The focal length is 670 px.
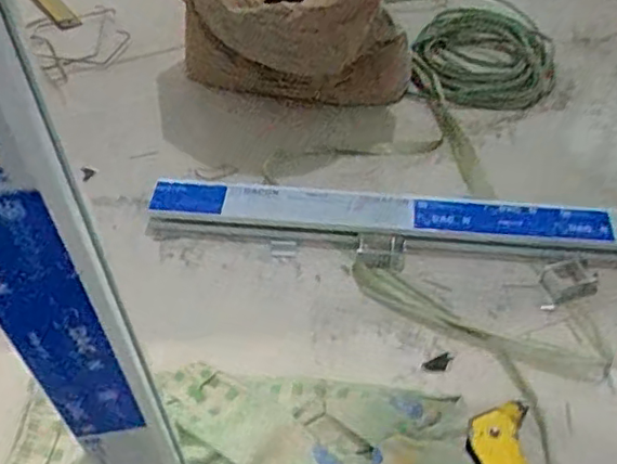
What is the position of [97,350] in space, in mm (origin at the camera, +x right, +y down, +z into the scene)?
(-121, 68, 383)

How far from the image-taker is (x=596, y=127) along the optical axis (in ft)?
3.13

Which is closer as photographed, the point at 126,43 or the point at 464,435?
the point at 464,435

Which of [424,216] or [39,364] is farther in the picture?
[424,216]

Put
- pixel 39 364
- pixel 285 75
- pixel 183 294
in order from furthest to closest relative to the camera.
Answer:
pixel 285 75 > pixel 183 294 > pixel 39 364

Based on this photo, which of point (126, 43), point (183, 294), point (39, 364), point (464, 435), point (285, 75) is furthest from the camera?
point (126, 43)

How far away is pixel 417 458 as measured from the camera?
609 millimetres

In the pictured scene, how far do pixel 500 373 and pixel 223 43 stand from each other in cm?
62.9

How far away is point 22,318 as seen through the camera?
13.52 inches

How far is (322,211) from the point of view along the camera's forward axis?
83.8cm

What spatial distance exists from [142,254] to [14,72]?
0.61 meters

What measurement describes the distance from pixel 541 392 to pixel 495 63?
56.8cm

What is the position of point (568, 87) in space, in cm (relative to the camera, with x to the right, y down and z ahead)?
(40.1, -22.3, 103.1)

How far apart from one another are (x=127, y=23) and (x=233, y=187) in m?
0.50

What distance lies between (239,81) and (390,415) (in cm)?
62.8

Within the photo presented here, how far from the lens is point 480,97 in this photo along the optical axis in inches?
40.49

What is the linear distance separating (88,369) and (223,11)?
66.9 centimetres

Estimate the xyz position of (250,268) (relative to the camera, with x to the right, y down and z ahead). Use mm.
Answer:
(-72, 45, 832)

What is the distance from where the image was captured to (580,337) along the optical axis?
2.421ft

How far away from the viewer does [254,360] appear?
2.418 feet

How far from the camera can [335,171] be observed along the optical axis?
98.0cm

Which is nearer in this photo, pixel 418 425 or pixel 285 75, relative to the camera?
pixel 418 425

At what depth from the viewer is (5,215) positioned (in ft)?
0.95
